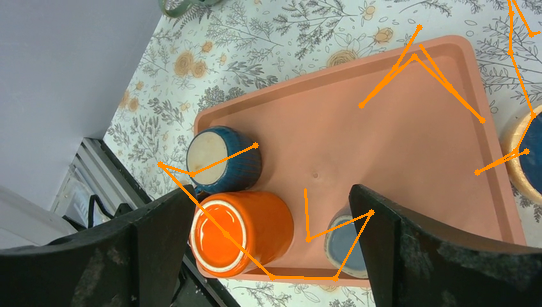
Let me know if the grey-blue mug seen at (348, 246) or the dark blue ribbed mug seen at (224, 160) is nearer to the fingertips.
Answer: the grey-blue mug
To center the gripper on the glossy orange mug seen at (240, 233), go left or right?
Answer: left
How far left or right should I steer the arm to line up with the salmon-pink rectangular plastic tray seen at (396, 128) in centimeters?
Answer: 12.8 centimeters right
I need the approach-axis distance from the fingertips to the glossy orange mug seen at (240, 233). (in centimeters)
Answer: approx. 3.0 centimeters
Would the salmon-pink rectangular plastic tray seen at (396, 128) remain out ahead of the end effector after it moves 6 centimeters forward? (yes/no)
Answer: yes
